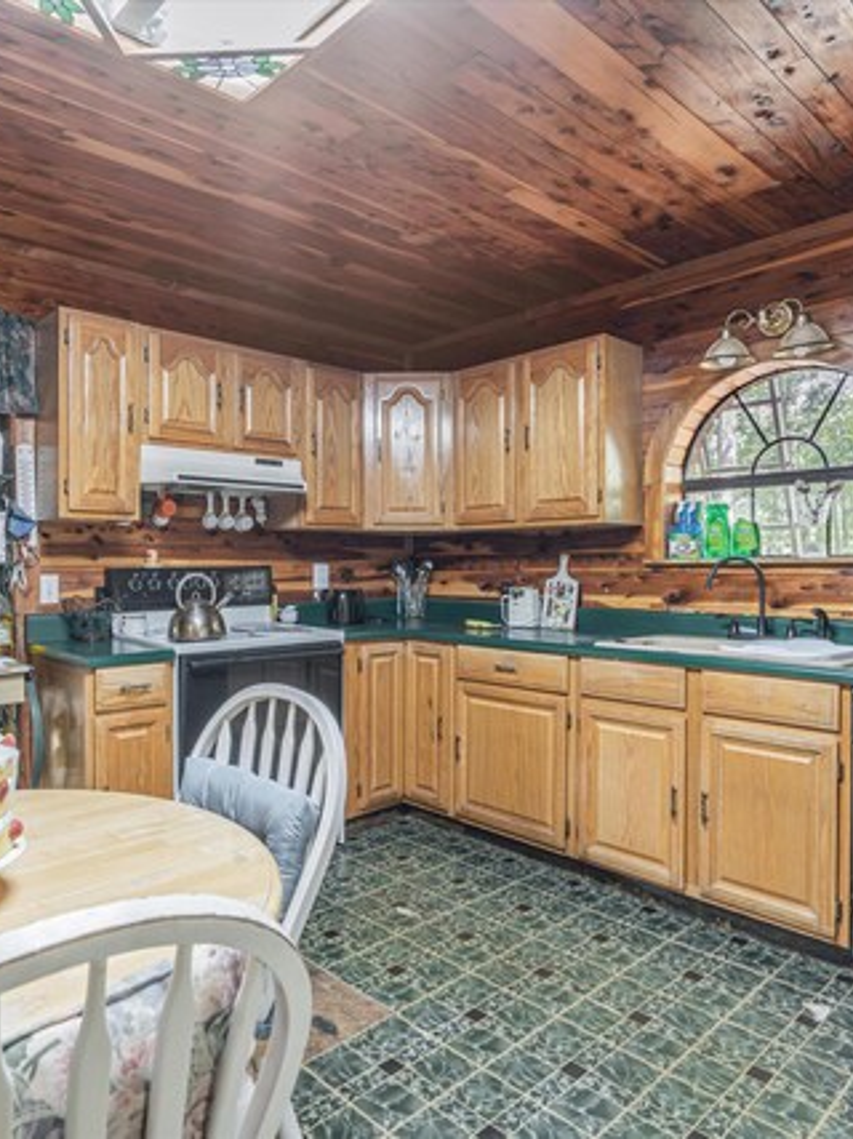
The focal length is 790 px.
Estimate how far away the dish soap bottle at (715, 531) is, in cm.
325.6
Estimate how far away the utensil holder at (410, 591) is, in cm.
432.0
